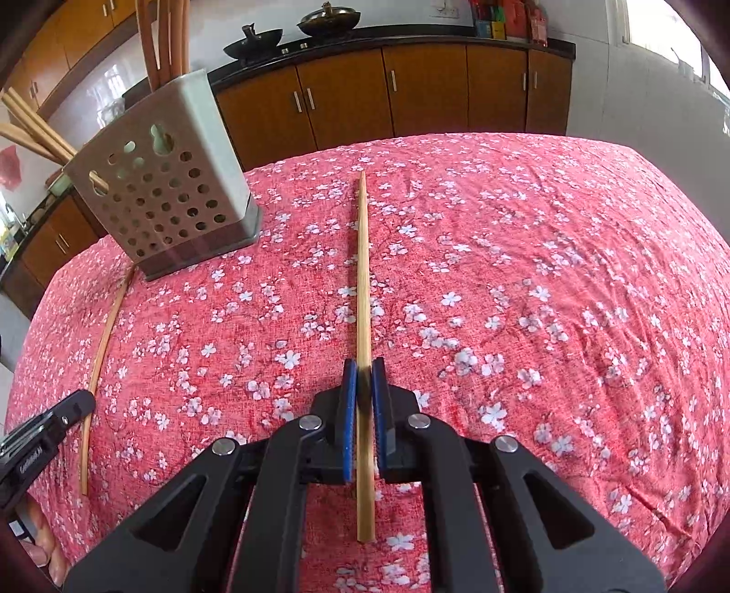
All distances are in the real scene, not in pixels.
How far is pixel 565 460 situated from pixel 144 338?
0.914ft

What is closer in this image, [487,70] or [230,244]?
[230,244]

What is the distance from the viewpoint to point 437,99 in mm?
1098

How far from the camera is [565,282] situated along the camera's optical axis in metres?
0.145

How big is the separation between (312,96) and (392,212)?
117.8 centimetres

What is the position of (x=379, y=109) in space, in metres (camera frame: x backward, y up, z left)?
(-1.114, 0.881, -0.070)

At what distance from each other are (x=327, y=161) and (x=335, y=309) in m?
0.203

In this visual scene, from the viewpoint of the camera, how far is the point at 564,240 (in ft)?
0.548

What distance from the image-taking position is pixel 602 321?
0.404 ft

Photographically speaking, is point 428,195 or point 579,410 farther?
point 428,195

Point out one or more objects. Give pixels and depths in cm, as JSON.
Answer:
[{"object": "holder", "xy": [164, 182], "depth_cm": 15.2}]

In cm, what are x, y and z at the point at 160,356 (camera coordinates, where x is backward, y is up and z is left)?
(-15.6, -4.2, 14.2)

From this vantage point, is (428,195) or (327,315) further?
(428,195)

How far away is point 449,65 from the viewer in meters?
0.950

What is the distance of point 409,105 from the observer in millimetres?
1112

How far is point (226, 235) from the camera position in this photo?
0.204m

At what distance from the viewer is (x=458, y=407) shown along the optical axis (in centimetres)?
11.5

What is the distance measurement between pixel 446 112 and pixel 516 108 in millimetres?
442
